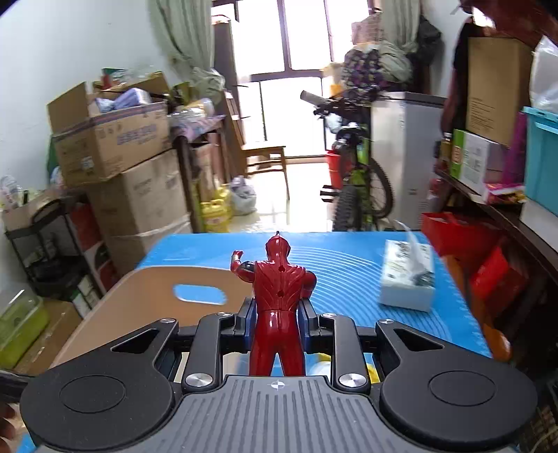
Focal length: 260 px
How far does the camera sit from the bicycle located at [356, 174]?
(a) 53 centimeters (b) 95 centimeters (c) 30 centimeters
b
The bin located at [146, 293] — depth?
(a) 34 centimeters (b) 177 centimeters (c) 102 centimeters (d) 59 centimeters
a
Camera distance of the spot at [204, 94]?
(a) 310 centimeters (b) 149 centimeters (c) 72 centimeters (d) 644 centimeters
b
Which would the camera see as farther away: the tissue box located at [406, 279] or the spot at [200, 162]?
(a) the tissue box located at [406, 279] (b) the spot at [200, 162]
b
